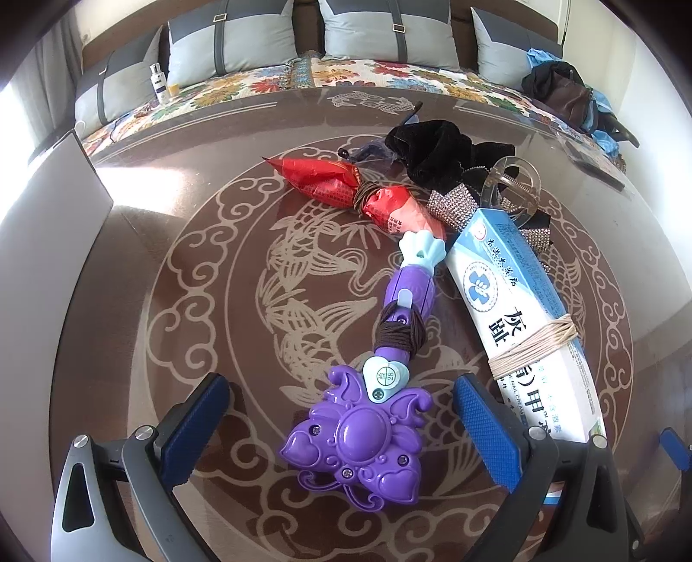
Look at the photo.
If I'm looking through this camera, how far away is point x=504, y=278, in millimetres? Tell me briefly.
I'd say 94 mm.
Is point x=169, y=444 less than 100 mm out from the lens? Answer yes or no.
yes
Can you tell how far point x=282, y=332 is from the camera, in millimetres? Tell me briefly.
Around 126 mm.
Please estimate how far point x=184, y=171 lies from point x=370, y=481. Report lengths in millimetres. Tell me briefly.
That's roughly 275 mm.
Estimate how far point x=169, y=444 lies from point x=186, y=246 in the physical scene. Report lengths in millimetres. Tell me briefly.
~133 mm
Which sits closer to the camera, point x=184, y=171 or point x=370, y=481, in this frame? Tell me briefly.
That would be point x=370, y=481.
